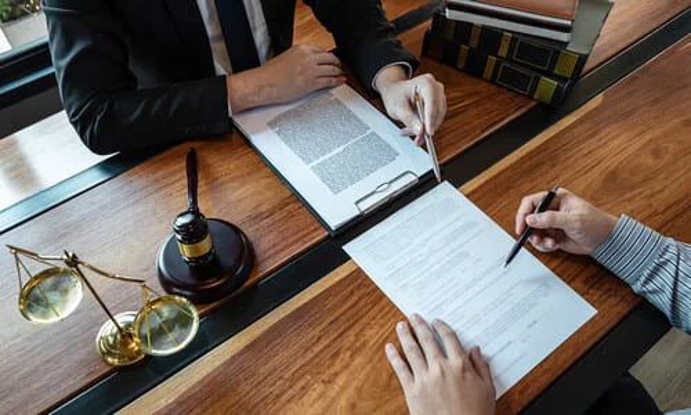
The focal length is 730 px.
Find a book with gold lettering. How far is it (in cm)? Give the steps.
Position in the image: (512, 46)
Opposite edges: (433, 24), (583, 65)
Size in the image = √((583 - 433)² + (65 - 24)²) = 156 px
Physical size ≈ 21.7 cm
Depth = focal length × physical size / size in the image = 730 × 21.7 / 156 = 101.5 cm
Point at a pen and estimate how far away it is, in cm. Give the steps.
Position in the image: (427, 136)
Opposite edges: (415, 90), (440, 181)
Size in the image = √((440 - 415)² + (181 - 90)²) = 94 px
Physical size ≈ 12.6 cm
Depth = focal length × physical size / size in the image = 730 × 12.6 / 94 = 97.9 cm
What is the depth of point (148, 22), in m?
1.028
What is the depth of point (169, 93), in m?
0.987
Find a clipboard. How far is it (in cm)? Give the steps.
Position in the image: (330, 179)
Opposite edges: (232, 121), (416, 184)
Size in the image = √((416 - 232)² + (184 - 121)²) = 194 px
Physical size ≈ 25.4 cm
Depth = focal length × physical size / size in the image = 730 × 25.4 / 194 = 95.6 cm
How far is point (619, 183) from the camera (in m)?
0.942
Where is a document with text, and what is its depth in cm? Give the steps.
Position in the image: (471, 281)
Opposite edges: (380, 223), (563, 342)
Size in the image = √((563 - 380)² + (342 - 223)²) = 218 px
Physical size ≈ 25.4 cm
Depth = focal length × physical size / size in the image = 730 × 25.4 / 218 = 85.1 cm
